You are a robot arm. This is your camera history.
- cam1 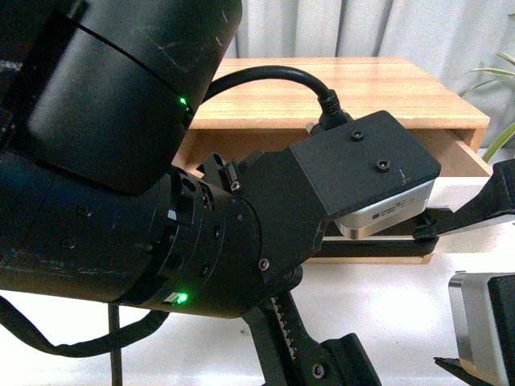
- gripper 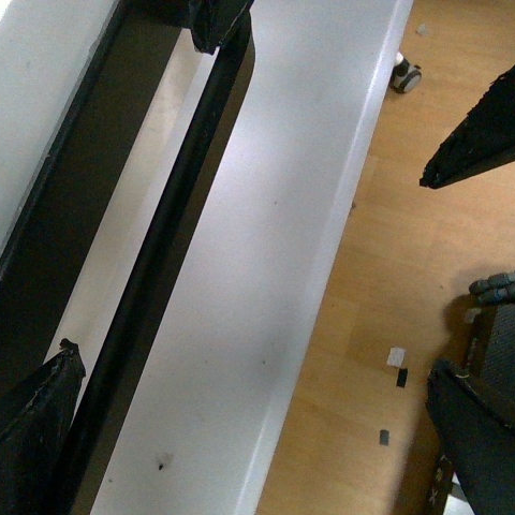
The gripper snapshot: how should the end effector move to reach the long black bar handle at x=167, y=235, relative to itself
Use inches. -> In the tool frame, the long black bar handle at x=167, y=235 is offset from the fingertips by 0.7 inches to the left, 1.0 inches up and 0.5 inches forward.
